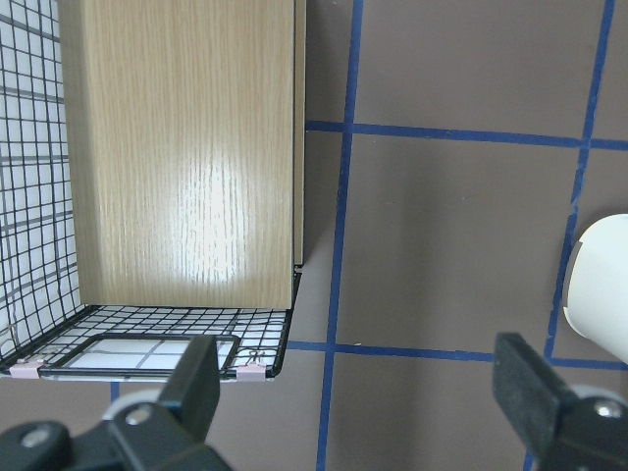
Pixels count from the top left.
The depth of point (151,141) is 384 millimetres.
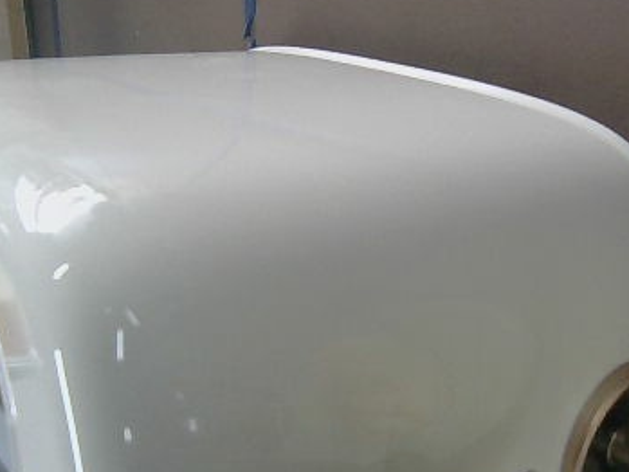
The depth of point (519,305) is 164 millimetres.
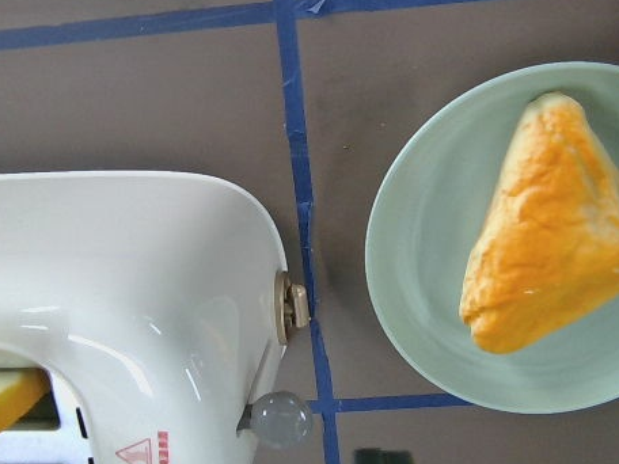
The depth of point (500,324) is 330 millimetres.
